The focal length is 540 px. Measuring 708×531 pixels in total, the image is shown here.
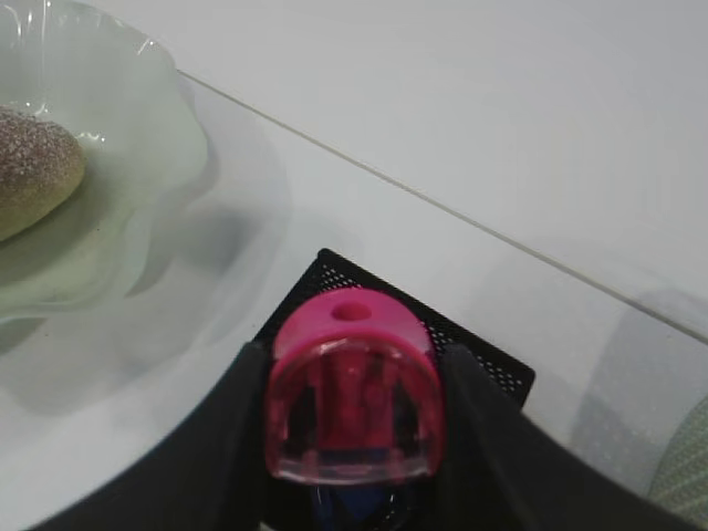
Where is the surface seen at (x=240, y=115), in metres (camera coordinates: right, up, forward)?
(-0.073, 0.081, 0.343)

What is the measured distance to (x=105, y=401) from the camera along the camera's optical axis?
0.772 feet

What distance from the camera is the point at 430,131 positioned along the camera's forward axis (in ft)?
1.170

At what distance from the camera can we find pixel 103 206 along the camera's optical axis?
28.6cm

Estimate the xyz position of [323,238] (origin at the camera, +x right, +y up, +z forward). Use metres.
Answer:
(-0.018, 0.003, 0.299)

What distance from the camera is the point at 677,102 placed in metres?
0.403

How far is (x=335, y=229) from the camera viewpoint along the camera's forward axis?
0.303m

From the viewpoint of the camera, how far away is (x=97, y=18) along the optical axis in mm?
299

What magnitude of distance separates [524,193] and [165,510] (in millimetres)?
308

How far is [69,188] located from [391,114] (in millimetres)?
197

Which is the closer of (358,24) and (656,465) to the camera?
(656,465)

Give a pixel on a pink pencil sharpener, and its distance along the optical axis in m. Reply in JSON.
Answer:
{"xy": [351, 387], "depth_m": 0.101}

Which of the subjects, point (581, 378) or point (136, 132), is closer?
point (581, 378)

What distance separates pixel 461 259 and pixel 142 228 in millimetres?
167

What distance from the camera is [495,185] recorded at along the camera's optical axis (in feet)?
1.106

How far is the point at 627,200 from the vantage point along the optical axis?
13.52 inches

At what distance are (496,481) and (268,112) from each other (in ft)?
1.014

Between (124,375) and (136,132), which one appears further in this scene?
(136,132)
